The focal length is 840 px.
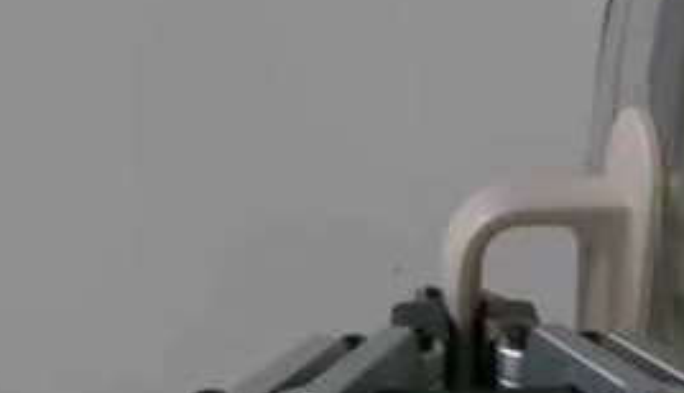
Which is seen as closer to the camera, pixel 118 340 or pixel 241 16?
pixel 241 16

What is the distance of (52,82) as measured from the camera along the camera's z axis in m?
0.525

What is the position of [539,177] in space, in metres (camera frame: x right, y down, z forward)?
(0.119, -0.012, 0.495)

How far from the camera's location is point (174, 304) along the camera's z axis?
53.3 cm

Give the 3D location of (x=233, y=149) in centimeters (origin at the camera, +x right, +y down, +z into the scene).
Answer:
(-6.5, -2.9, 51.5)

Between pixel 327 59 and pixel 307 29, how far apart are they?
22 millimetres

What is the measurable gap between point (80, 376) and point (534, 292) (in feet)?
0.936

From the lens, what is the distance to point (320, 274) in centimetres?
51.9

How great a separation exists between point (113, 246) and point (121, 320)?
4.6 centimetres

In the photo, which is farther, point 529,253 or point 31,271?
point 31,271

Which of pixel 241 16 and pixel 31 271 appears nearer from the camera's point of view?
pixel 241 16

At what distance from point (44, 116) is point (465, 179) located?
260mm

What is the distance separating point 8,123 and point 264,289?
0.187 metres

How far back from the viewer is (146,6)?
510mm

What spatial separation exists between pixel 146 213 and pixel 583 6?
0.956ft

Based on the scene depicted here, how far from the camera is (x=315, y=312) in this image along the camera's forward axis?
522 millimetres

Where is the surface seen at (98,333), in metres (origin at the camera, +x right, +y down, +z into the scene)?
(-0.149, 0.083, 0.542)

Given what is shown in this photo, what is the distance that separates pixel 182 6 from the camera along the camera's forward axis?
507 mm

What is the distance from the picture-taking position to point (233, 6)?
1.649 ft

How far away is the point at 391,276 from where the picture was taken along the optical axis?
51.4 centimetres

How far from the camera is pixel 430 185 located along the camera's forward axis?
1.651ft
